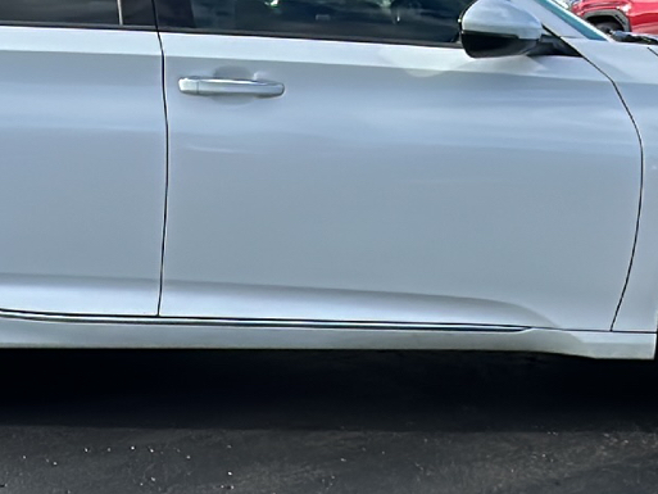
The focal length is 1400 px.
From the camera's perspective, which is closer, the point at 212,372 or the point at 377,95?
the point at 377,95

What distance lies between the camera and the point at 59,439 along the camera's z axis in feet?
12.8

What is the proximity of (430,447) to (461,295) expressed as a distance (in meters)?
0.42

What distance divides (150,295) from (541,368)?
1476 millimetres

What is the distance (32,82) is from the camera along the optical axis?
3763mm

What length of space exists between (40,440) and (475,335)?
124cm

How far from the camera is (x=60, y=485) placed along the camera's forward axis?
11.7ft

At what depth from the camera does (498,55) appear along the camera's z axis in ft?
12.5

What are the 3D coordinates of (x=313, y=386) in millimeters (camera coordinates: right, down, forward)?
(-51, 437, 4446)

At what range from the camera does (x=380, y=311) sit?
3.90 metres

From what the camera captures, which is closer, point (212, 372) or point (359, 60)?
point (359, 60)

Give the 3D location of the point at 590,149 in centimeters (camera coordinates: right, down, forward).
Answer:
(71, -27, 385)

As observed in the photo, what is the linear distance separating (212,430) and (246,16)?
1177 millimetres

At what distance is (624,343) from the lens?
13.1 feet

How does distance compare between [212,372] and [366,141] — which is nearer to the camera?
[366,141]

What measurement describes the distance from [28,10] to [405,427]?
160 cm

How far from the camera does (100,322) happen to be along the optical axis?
3859 mm

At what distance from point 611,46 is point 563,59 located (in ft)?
0.60

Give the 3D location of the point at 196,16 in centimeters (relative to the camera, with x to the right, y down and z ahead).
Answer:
(-37, -64, 387)

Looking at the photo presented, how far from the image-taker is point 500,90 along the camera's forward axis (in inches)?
152

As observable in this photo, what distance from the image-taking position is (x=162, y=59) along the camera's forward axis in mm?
3774
